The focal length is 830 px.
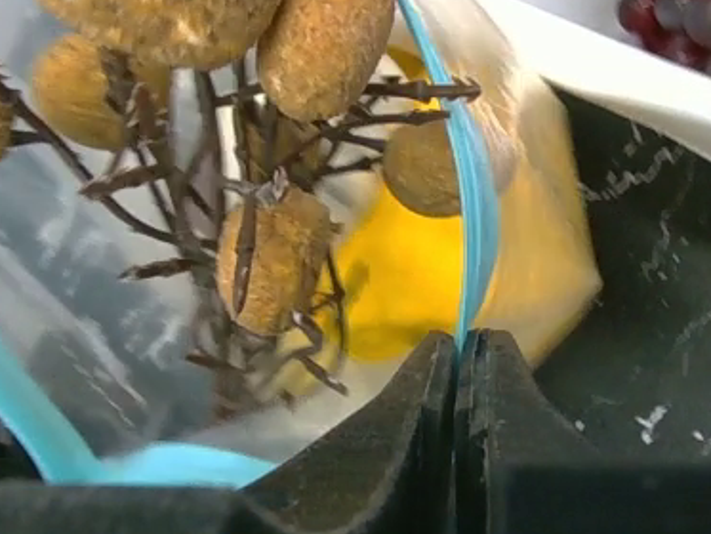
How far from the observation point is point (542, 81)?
212 mm

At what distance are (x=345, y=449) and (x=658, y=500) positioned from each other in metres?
0.060

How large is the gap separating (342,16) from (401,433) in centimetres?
6.4

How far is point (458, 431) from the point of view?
3.96 inches

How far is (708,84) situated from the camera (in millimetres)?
187

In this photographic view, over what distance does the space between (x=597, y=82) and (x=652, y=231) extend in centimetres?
14.8

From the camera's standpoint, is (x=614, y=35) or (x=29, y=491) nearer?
(x=29, y=491)

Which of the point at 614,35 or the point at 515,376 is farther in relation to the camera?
the point at 614,35

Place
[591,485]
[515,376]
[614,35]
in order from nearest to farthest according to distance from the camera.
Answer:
[591,485] < [515,376] < [614,35]

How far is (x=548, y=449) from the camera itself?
85 mm

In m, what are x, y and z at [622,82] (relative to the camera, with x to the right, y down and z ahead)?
(0.067, -0.046, 0.198)

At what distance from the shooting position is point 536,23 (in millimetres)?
213

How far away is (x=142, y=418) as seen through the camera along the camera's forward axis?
20.3cm

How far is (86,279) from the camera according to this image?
0.197 m

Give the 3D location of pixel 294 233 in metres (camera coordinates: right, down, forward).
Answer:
(-0.010, -0.006, 0.157)

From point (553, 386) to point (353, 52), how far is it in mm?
254

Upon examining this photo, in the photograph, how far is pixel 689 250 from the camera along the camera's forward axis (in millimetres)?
321
